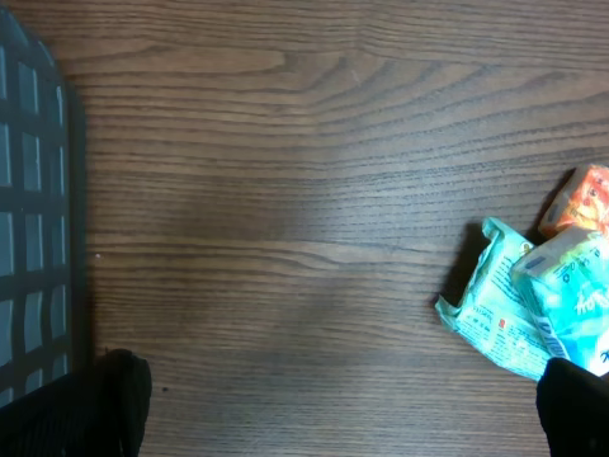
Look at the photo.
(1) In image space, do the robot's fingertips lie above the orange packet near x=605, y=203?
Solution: No.
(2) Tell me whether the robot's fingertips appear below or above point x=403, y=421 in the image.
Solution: Above.
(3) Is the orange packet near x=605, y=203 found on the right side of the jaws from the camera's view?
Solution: Yes.
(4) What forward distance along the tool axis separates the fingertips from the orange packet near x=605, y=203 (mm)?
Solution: 162 millimetres.
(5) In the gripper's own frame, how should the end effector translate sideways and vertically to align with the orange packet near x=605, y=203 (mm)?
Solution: Right 163 millimetres, down 24 millimetres.
